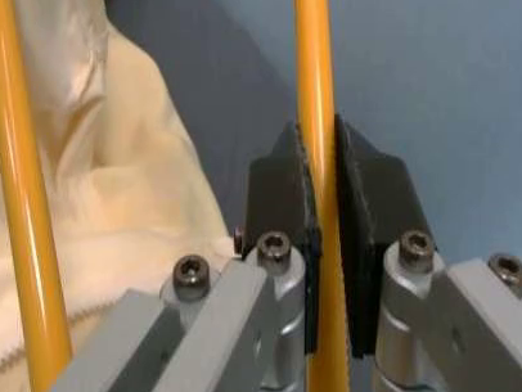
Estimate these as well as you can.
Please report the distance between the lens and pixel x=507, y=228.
53.5 cm
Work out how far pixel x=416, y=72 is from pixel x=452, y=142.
8.5 cm
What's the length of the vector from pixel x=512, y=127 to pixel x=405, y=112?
13.3 cm
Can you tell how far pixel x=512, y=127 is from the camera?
49.9 cm
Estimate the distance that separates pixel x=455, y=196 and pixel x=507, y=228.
7.0 cm
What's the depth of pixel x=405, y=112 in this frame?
57.0 cm
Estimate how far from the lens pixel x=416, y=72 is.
54.4 cm
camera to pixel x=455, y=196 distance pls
56.4 cm
